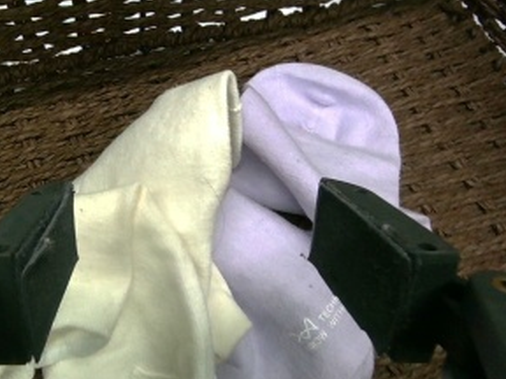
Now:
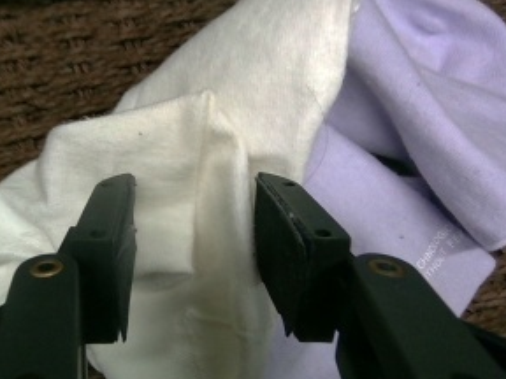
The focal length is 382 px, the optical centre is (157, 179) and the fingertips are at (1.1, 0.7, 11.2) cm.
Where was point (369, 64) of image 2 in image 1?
[260, 146]
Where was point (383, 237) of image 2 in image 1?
[295, 288]
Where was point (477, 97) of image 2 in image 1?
[359, 160]
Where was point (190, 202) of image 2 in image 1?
[125, 273]
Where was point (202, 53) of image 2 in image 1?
[126, 150]
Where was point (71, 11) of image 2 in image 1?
[22, 116]
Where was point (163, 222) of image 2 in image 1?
[102, 288]
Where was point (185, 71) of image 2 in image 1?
[114, 165]
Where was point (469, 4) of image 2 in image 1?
[348, 83]
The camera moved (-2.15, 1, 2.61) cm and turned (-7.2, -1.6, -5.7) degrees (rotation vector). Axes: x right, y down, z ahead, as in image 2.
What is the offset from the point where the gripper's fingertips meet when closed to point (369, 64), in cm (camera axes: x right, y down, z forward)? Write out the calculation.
Same point in image 1: (260, 146)
Lens distortion: small
With the camera's turn undone = (260, 146) rotated by (7.2, 1.6, 5.7) degrees = (279, 108)
Disparity in x = 279 − 369 = -90 px
Pixels from centre = 279 − 157 = 122 px
Depth = (focal length × move right − pixels from centre × move ahead) ÷ disparity = (382 × (-2.15) − 122 × 2.61) ÷ (-90) = (-821.3 − 318.42) ÷ (-90) = -1139.72 ÷ (-90) = 12.7 cm
Right of the camera = (x − centre x) × depth ÷ focal length = (369 − 157) × 12.7 ÷ 382 = 7.0 cm
Down from the camera = (y − centre y) × depth ÷ focal length = (64 − 179) × 12.7 ÷ 382 = -3.8 cm
Offset = (right, down, depth) − fingertips = (7.0, -3.8, 12.7) − (1.1, 0.7, 11.2) = (5.9, -4.5, 1.5) cm
Between the fingers? no
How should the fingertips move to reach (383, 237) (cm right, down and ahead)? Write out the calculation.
Same point in image 1: (295, 288)
Lens distortion: small
With the camera's turn undone = (295, 288) rotated by (7.2, 1.6, 5.7) degrees = (294, 252)
Disparity in x = 294 − 383 = -89 px
Pixels from centre = 294 − 157 = 137 px
Depth = (focal length × move right − pixels from centre × move ahead) ÷ disparity = (382 × (-2.15) − 137 × 2.61) ÷ (-89) = (-821.3 − 357.57) ÷ (-89) = -1178.87 ÷ (-89) = 13.2 cm
Right of the camera = (x − centre x) × depth ÷ focal length = (383 − 157) × 13.2 ÷ 382 = 7.8 cm
Down from the camera = (y − centre y) × depth ÷ focal length = (237 − 179) × 13.2 ÷ 382 = 2.0 cm
Offset = (right, down, depth) − fingertips = (7.8, 2.0, 13.2) − (1.1, 0.7, 11.2) = (6.7, 1.3, 2.0) cm
Between the fingers? no
